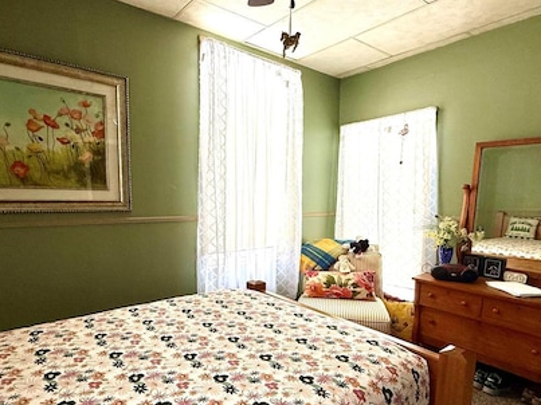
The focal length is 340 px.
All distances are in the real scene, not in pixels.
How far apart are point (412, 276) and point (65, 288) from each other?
2.66m

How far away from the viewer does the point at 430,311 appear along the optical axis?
2543mm

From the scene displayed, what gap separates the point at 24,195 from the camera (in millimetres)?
2079

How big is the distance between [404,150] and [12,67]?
294 cm

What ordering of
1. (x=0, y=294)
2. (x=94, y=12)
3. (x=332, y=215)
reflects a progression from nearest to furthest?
(x=0, y=294), (x=94, y=12), (x=332, y=215)

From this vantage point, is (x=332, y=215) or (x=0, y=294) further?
(x=332, y=215)

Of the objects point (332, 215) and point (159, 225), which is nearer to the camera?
point (159, 225)

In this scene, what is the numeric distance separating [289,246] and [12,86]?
2.35 meters

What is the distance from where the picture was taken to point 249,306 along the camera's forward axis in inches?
73.8

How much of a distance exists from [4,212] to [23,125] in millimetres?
532

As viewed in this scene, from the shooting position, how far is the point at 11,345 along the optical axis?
1.33 metres

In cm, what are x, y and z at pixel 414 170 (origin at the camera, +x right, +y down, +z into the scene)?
(126, -25, 313)

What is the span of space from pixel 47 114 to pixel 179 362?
5.91 ft

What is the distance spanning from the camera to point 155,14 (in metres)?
2.61

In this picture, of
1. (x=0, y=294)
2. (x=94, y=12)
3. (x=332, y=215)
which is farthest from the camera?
(x=332, y=215)

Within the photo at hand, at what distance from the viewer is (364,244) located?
10.4 feet

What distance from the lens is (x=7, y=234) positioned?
2033 millimetres

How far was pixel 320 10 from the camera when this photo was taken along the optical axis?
250 cm

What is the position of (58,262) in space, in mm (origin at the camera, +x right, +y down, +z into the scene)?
(-1391, 406, 2185)

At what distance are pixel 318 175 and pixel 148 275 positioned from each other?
202 centimetres

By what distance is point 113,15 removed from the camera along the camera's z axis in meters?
2.44

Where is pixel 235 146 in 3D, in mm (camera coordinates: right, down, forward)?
(-296, -436, 2956)
